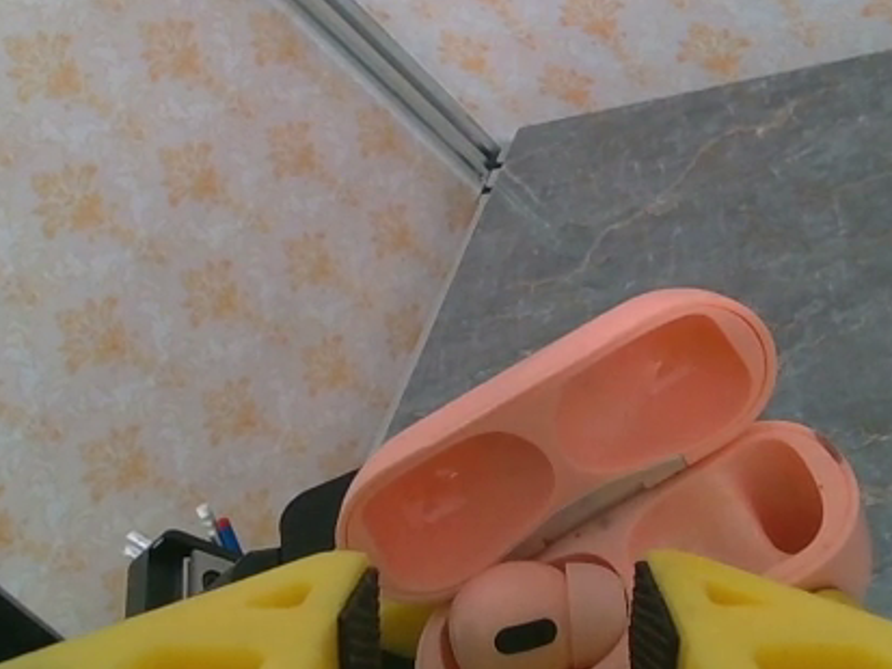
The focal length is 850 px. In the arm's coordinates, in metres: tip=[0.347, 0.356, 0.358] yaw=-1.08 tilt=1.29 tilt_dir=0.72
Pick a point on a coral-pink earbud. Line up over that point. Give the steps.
Coral-pink earbud: at (530, 631)
Going straight down, the gripper lands at: (571, 623)
Gap right in the picture ≈ -0.005 m
Gap up in the picture ≈ 0.001 m
Picture right, in the arm's axes = (cos(yaw), sin(yaw)) = (cos(-1.08), sin(-1.08)) = (0.471, -0.882)
Picture up, in the arm's axes = (-sin(yaw), cos(yaw)) = (0.882, 0.471)
Move = gap right · picture right + gap up · picture up = -0.005 · (0.471, -0.882) + 0.001 · (0.882, 0.471) = (-0.001, 0.005) m
Goal = tip + move = (0.347, 0.356) + (-0.001, 0.005) = (0.346, 0.361) m
Distance to move = √((-0.001)² + 0.005²) = 0.005 m
Lined up before the move (within 0.02 m)? 0.005 < 0.02, so yes
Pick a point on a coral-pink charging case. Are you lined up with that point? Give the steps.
Coral-pink charging case: at (584, 449)
Going straight down, the gripper lands at: (571, 623)
Gap right in the picture ≈ 0.005 m
Gap up in the picture ≈ 0.021 m
Picture right, in the arm's axes = (cos(yaw), sin(yaw)) = (cos(-1.08), sin(-1.08)) = (0.471, -0.882)
Picture up, in the arm's axes = (-sin(yaw), cos(yaw)) = (0.882, 0.471)
Move = gap right · picture right + gap up · picture up = 0.005 · (0.471, -0.882) + 0.021 · (0.882, 0.471) = (0.021, 0.005) m
Goal = tip + move = (0.347, 0.356) + (0.021, 0.005) = (0.368, 0.361) m
Distance to move = √(0.021² + 0.005²) = 0.022 m
Lined up (within 0.02 m)? 0.022 ≥ 0.02, so no
